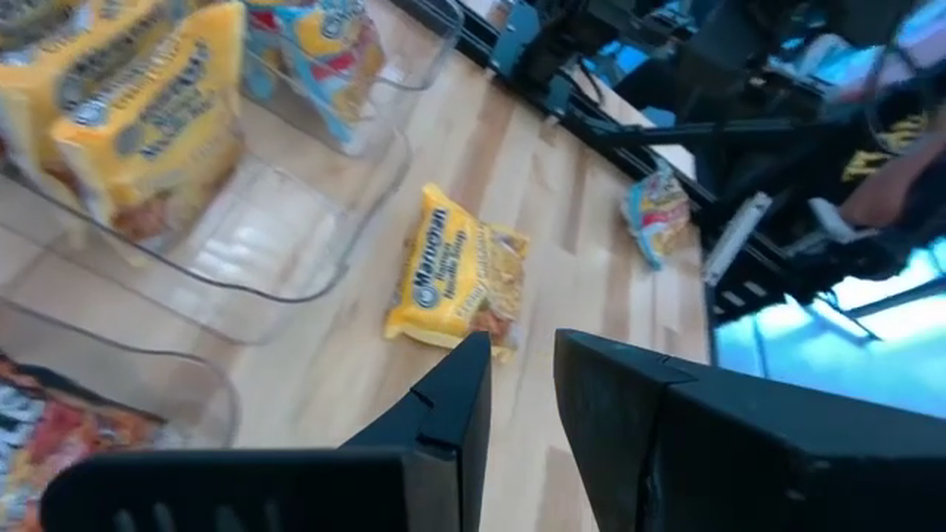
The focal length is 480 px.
The side offset from the fingertips to the yellow packet seen at (458, 300) works out to 3 centimetres left.
The image puts the yellow packet seen at (458, 300) at a depth of 41 centimetres.
